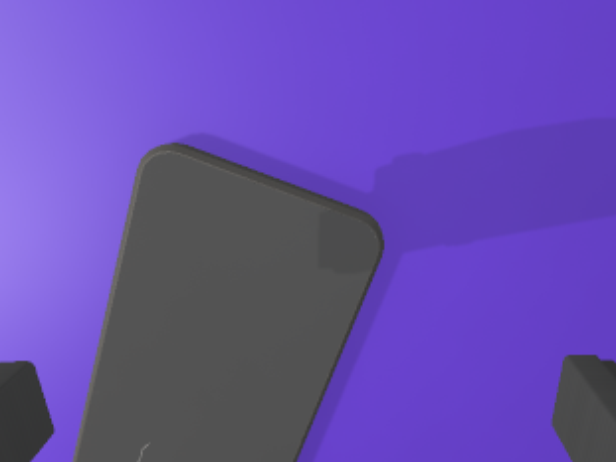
From the hand's current position, the phone is to the left.
From the hand's current position, the spot at pixel (137, 308) is to the left.
In the pointing direction, the distance still to close between the jaws and the phone is 2.0 inches.
Only counting the approach direction, the spot at pixel (137, 308) is forward of the fingertip plane by 2.0 inches.
